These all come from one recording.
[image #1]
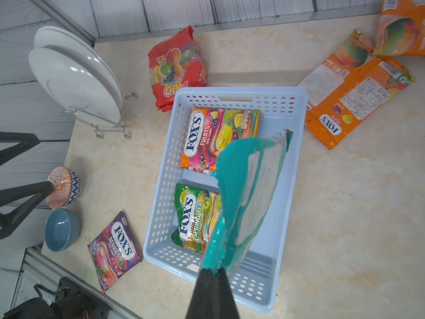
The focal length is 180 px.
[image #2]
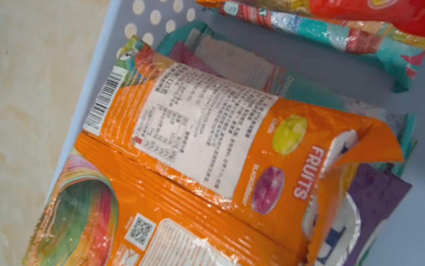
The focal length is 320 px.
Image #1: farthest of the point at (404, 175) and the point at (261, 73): the point at (261, 73)
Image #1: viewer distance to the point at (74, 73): 38.9 centimeters
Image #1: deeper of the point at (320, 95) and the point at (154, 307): the point at (154, 307)
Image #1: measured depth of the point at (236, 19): 46.5 centimeters
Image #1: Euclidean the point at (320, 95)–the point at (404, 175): 18.4 centimeters
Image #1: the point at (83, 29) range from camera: 65.5 centimeters
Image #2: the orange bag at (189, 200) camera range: 13.9 centimeters
